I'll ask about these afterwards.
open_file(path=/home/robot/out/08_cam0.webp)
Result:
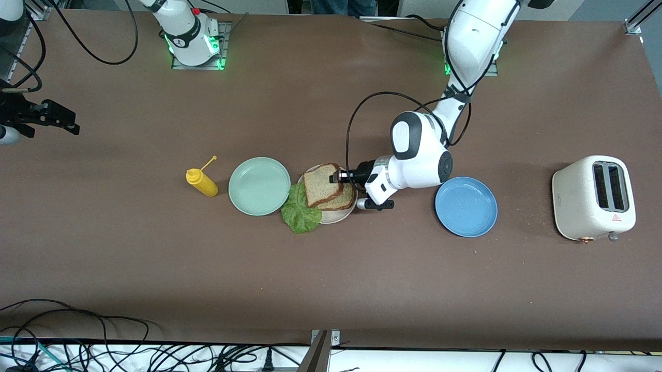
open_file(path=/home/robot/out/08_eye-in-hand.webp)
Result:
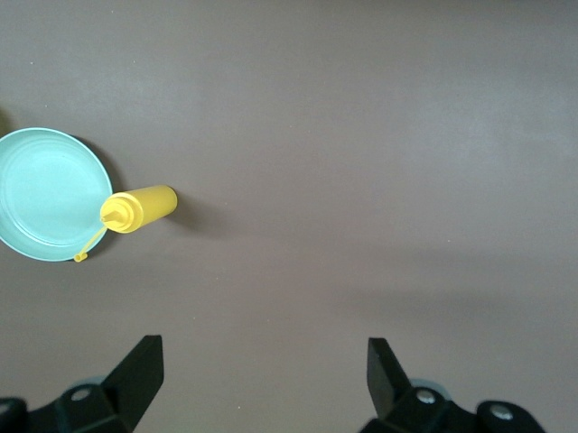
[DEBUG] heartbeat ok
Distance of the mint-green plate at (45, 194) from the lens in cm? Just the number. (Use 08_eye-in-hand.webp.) 53.8
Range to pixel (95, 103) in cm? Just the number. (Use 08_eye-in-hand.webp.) 51.7
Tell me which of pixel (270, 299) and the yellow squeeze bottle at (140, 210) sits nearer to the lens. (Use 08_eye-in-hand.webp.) yellow squeeze bottle at (140, 210)
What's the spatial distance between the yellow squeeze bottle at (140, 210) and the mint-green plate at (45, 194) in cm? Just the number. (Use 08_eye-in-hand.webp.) 24.7
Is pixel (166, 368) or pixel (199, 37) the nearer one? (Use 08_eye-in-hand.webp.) pixel (199, 37)
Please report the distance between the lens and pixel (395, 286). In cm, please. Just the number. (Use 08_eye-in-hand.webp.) 56.0
